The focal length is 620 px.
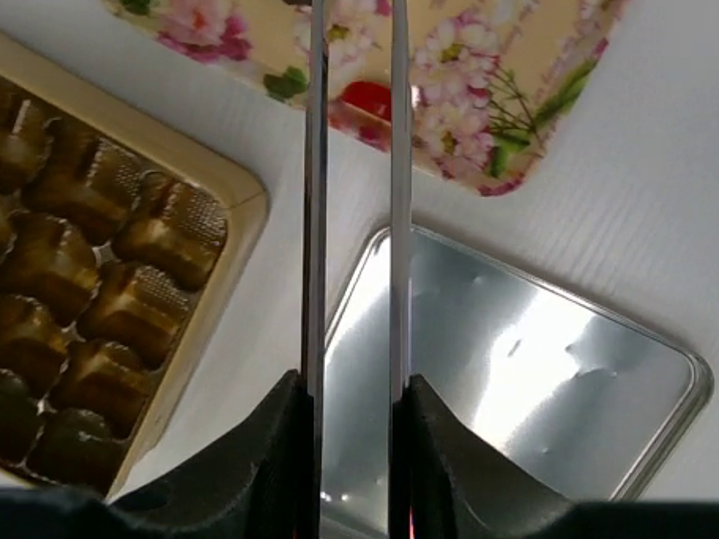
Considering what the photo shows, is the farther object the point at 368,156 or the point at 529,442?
the point at 529,442

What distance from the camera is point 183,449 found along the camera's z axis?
1.134ft

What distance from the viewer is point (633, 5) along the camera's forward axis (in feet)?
0.859

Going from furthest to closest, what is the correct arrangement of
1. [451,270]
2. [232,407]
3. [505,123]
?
1. [232,407]
2. [451,270]
3. [505,123]

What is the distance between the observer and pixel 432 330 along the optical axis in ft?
1.013

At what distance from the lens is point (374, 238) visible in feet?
0.981

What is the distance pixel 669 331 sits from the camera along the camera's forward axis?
11.64 inches

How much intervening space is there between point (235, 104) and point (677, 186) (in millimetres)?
205

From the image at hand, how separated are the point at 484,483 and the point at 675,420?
0.268 metres

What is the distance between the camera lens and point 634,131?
0.274m

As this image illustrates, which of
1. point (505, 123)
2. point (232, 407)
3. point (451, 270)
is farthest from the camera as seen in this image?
point (232, 407)

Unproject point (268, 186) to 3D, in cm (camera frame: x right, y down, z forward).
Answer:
(-4.4, -3.9, 30.1)

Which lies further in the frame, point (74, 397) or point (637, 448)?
point (637, 448)

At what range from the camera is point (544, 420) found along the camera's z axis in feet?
1.033

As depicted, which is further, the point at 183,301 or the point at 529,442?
the point at 529,442

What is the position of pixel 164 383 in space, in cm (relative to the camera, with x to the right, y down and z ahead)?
(-8.6, 5.1, 27.2)

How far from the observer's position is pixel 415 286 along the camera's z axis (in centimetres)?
30.3

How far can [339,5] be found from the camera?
27.3cm

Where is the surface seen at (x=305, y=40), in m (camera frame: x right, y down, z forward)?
(-0.024, -0.101, 0.279)

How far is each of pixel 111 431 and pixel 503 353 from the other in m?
0.195

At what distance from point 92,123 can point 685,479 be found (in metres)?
0.330

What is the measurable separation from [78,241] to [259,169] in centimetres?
9.6

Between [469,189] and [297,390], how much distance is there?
0.167m
